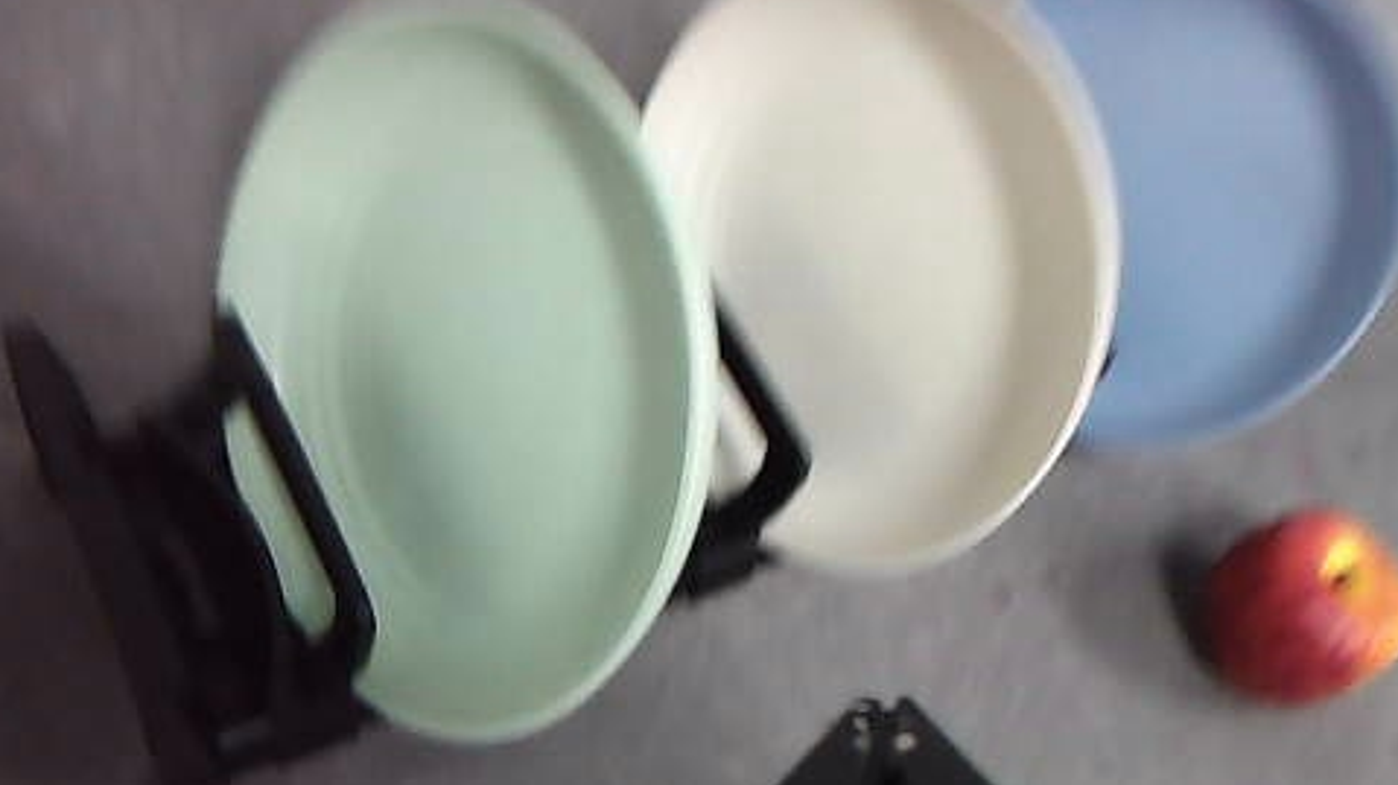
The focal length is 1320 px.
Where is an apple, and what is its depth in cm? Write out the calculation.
Location: (1311, 605)
Endpoints: (1263, 526), (1345, 690)
Apparent size = sqrt((1345 - 1263)^2 + (690 - 526)^2) = 183 px
True size: about 6.7 cm
Distance = focal length * true size / apparent size = 1320 * 6.7 / 183 = 48.3 cm
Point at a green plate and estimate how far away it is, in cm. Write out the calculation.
Location: (474, 307)
Endpoints: (364, 5), (600, 680)
Apparent size = sqrt((600 - 364)^2 + (680 - 5)^2) = 715 px
True size: about 18.8 cm
Distance = focal length * true size / apparent size = 1320 * 18.8 / 715 = 34.7 cm
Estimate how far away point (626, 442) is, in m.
0.33
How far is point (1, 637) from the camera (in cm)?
38.0
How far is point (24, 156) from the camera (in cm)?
45.2
